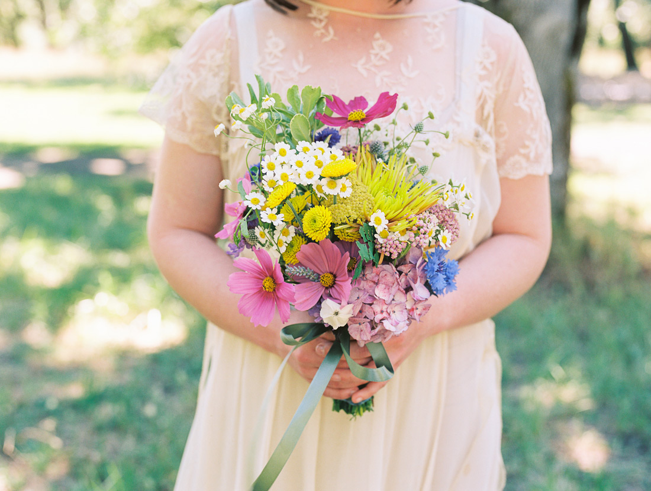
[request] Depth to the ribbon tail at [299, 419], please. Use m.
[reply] Somewhere near 0.925 meters.
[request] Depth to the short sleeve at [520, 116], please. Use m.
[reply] Somewhere near 1.129 meters.
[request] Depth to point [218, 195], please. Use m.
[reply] Somewhere near 1.140 meters.
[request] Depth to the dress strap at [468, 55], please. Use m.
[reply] Somewhere near 1.114 meters.
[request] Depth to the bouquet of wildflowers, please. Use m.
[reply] Somewhere near 0.894 meters.
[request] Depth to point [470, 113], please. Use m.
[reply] Somewhere near 1.107 meters.
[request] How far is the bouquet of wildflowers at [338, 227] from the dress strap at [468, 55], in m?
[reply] Just about 0.345 meters.
